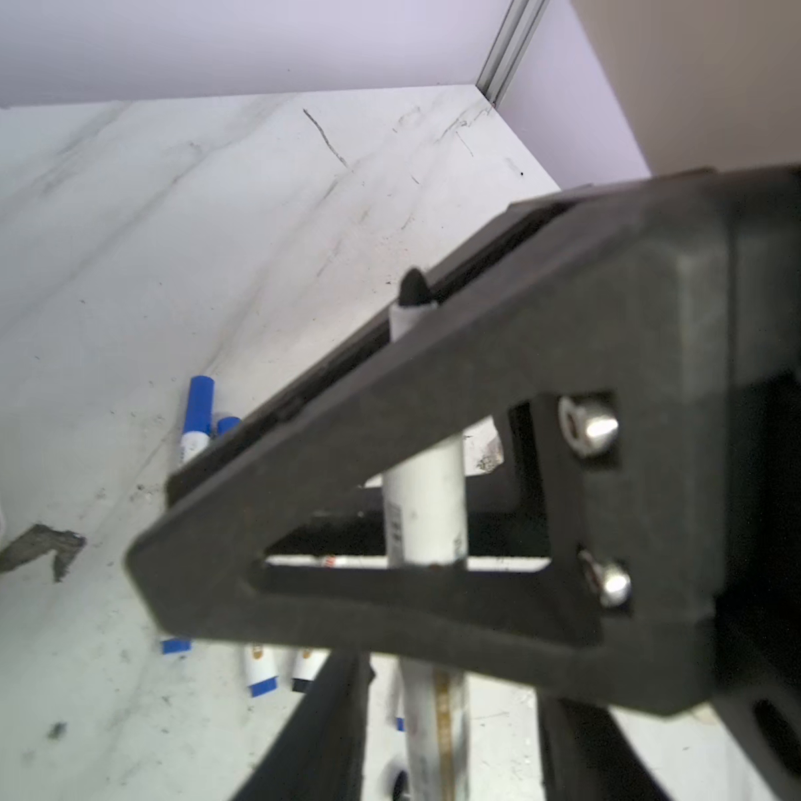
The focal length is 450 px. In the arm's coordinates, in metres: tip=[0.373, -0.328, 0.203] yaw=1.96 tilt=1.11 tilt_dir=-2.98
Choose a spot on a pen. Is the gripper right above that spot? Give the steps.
Pen: at (427, 499)
Where the gripper would land: (452, 655)
Gap right in the picture: about -0.021 m
Gap up in the picture: about 0.015 m
Picture right, in the arm's axes = (cos(yaw), sin(yaw)) = (cos(1.96), sin(1.96)) = (-0.379, 0.925)
Picture up, in the arm's axes = (-sin(yaw), cos(yaw)) = (-0.925, -0.379)
Move = gap right * picture right + gap up * picture up = -0.021 * (-0.379, 0.925) + 0.015 * (-0.925, -0.379) = (-0.006, -0.025) m
Target = tip + move = (0.373, -0.328) + (-0.006, -0.025) = (0.367, -0.353) m
Length of the move = sqrt((-0.006)^2 + (-0.025)^2) = 0.026 m
Lined up (within 0.02 m)? 0.026 >= 0.02, so no
